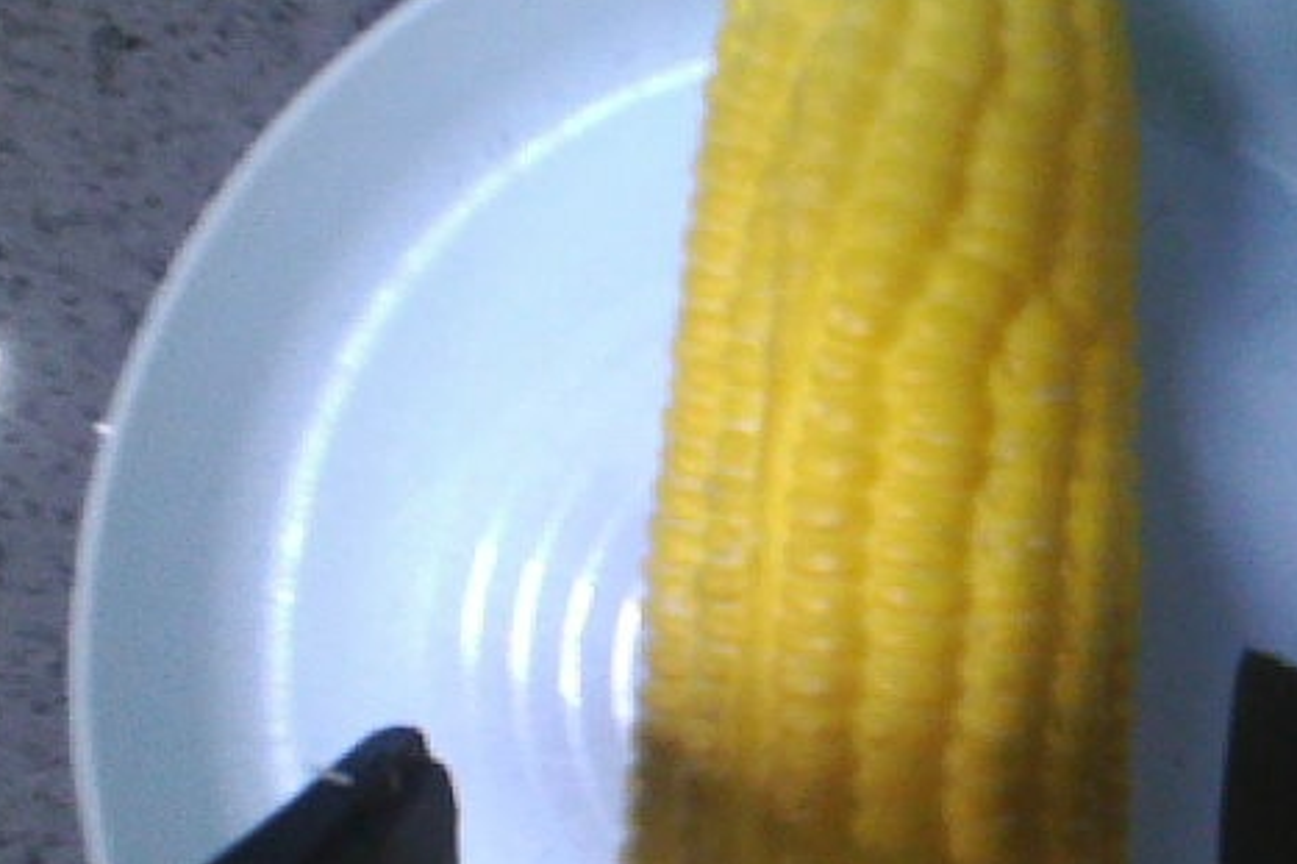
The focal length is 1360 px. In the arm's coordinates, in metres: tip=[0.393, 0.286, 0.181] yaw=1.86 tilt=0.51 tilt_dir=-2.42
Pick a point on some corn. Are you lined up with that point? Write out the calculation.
Corn: pixel (876, 848)
Spot straight below the gripper: (856, 818)
Offset right in the picture ~ 0.002 m
Offset up in the picture ~ -0.002 m
Picture right, in the arm's axes = (cos(yaw), sin(yaw)) = (cos(1.86), sin(1.86)) = (-0.285, 0.958)
Picture up, in the arm's axes = (-sin(yaw), cos(yaw)) = (-0.958, -0.285)
Move = offset right * picture right + offset up * picture up = 0.002 * (-0.285, 0.958) + (-0.002) * (-0.958, -0.285) = (0.001, 0.002) m
Target = tip + move = (0.393, 0.286) + (0.001, 0.002) = (0.394, 0.288) m
Distance to move = sqrt(0.001**2 + 0.002**2) = 0.002 m
Lined up (within 0.02 m)? 0.002 < 0.02, so yes
